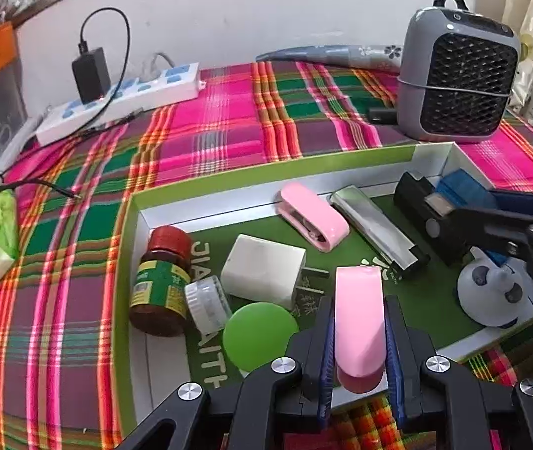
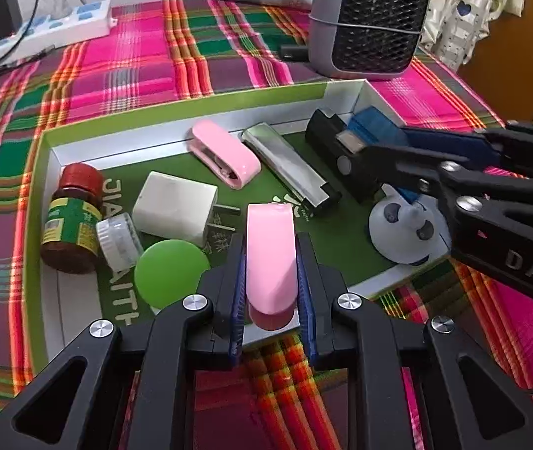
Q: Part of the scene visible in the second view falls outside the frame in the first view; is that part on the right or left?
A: Right.
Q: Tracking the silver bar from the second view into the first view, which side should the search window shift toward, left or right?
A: Right.
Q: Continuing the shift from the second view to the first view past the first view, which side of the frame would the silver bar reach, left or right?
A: Right.
